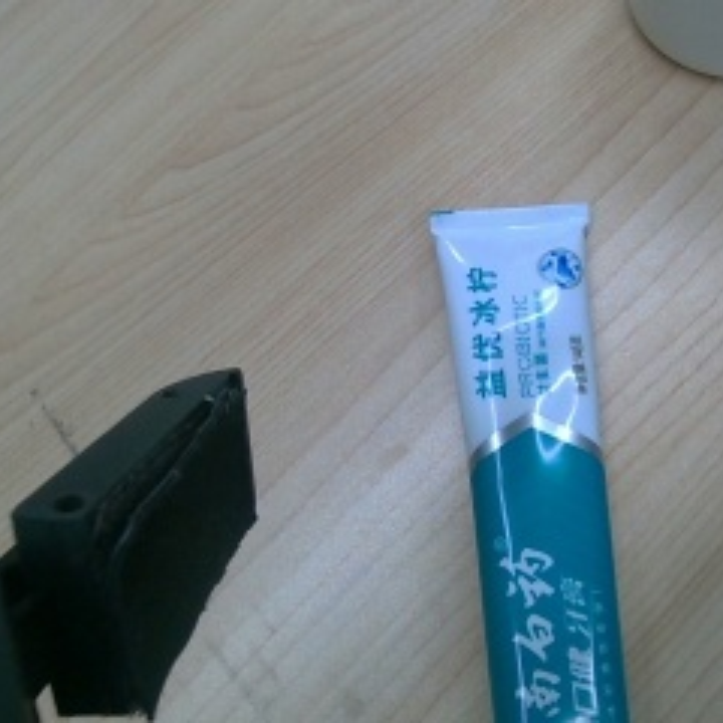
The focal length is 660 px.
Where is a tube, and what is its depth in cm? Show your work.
Pixel: (510, 248)
Opposite edges: (471, 470), (600, 461)
Size in the image = √((600 - 471)² + (470 - 461)²) = 129 px
True size ≈ 3.3 cm
Distance = focal length · true size / size in the image = 660 · 3.3 / 129 = 16.9 cm
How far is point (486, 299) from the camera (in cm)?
17.8
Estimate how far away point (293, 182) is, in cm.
21.2
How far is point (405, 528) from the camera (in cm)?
18.3
